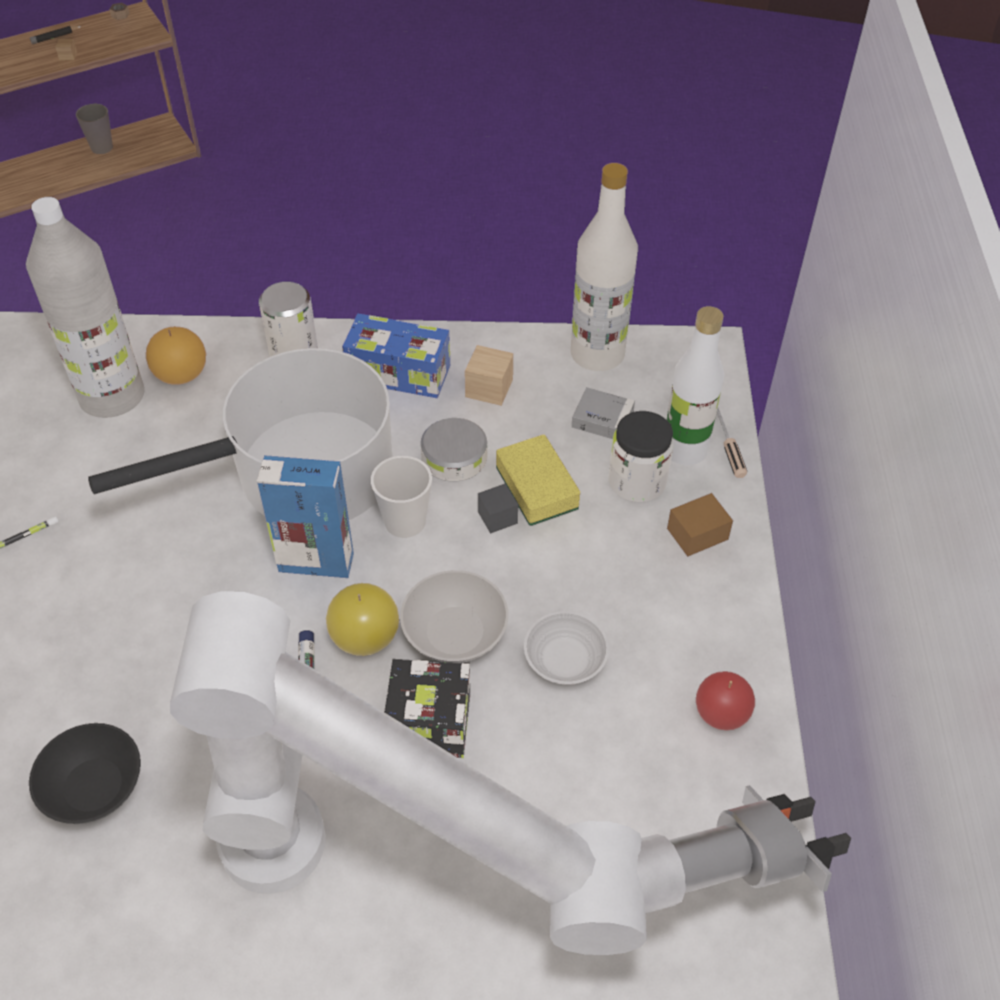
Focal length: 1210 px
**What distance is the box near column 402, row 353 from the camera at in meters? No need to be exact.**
1.6 metres

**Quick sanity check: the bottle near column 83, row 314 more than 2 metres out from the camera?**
No

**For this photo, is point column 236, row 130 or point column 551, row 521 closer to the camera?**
Point column 551, row 521

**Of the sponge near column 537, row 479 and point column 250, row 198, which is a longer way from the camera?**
Point column 250, row 198

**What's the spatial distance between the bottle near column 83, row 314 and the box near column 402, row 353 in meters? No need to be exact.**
0.4 metres

